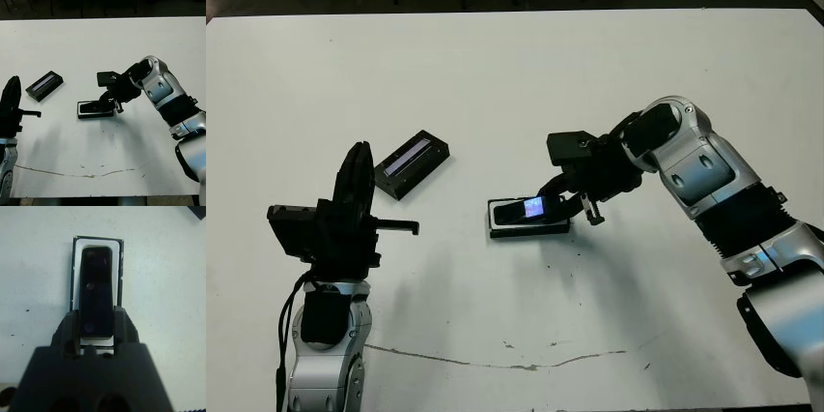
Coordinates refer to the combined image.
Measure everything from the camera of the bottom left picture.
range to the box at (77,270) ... 12.2 centimeters
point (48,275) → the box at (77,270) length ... 3.9 centimeters
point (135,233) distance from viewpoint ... 15.8 centimeters
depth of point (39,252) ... 13.8 centimeters
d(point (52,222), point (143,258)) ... 11.1 centimeters
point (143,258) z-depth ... 15.7 centimeters
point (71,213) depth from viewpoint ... 14.7 centimeters
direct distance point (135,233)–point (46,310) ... 13.6 centimeters
